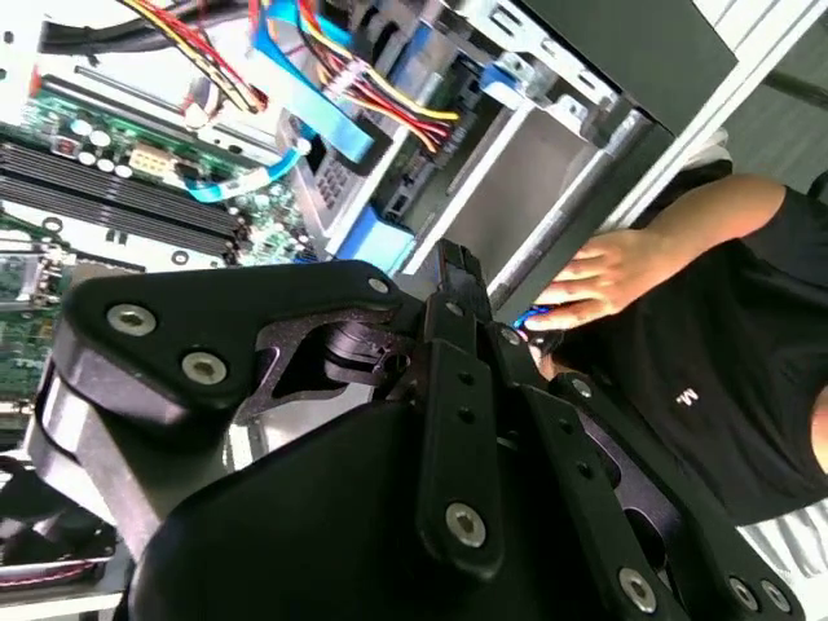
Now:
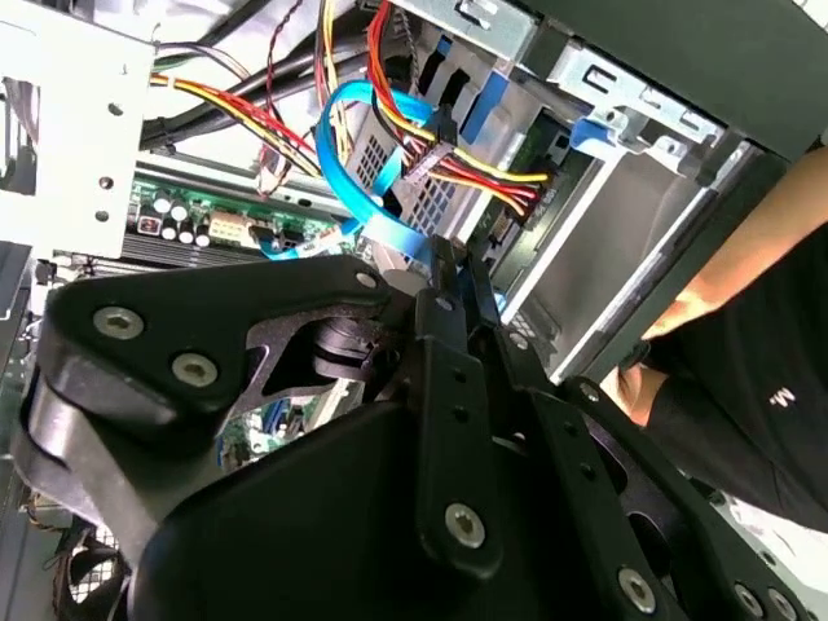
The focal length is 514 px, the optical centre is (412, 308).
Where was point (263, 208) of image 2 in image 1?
[190, 148]
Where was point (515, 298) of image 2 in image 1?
[425, 241]
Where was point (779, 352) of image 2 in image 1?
[680, 356]
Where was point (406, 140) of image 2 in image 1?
[326, 56]
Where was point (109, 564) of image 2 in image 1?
out of view
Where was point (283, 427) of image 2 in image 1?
hidden
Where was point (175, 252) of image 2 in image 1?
[93, 181]
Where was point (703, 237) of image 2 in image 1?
[598, 198]
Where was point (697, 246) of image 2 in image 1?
[593, 206]
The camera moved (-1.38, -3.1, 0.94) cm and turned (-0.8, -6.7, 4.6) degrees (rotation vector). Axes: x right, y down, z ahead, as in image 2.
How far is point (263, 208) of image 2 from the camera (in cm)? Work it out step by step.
Same point in image 1: (190, 148)
Lens distortion: small
With the camera's turn undone = (190, 148) rotated by (0.8, 6.7, -4.6) degrees = (246, 162)
Shift in y = 162 - 208 = -46 px
Pixels from centre = 162 - 308 = -146 px
Depth = (focal length * move down - pixels from centre * move ahead) / shift = (514 * (-3.1) - (-146) * 0.94) / (-46) = (-1593.4 - (-137.24)) / (-46) = -1456.16 / (-46) = 31.7 cm
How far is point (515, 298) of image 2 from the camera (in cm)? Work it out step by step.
Same point in image 1: (425, 241)
Lens distortion: small
With the camera's turn undone = (425, 241) rotated by (0.8, 6.7, -4.6) degrees = (480, 230)
Shift in y = 230 - 298 = -68 px
Pixels from centre = 230 - 308 = -78 px
Depth = (focal length * move down - pixels from centre * move ahead) / shift = (514 * (-3.1) - (-78) * 0.94) / (-68) = (-1593.4 - (-73.32)) / (-68) = -1520.08 / (-68) = 22.4 cm
